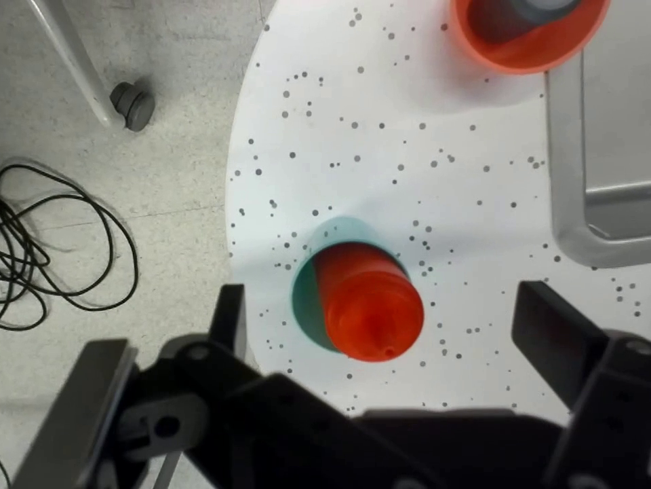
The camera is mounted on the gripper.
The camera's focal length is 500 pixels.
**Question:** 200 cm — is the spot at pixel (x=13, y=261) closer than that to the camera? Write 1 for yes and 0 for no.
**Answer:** 1

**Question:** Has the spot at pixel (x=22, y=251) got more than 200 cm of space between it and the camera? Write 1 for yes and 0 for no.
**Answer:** 0

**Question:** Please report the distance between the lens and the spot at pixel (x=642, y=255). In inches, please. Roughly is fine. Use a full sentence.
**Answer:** The spot at pixel (x=642, y=255) is at a depth of 10 in.

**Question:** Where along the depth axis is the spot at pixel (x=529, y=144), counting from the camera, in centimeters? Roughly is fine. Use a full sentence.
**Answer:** The spot at pixel (x=529, y=144) has a depth from the camera of 24 cm.

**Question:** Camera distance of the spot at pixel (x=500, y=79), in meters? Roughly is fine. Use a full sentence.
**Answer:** The estimated depth of the spot at pixel (x=500, y=79) from the camera is 0.23 m.

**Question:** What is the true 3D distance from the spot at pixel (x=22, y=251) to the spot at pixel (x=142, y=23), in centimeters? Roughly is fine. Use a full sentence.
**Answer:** The 3D distance between the spot at pixel (x=22, y=251) and the spot at pixel (x=142, y=23) comes to 45 cm.

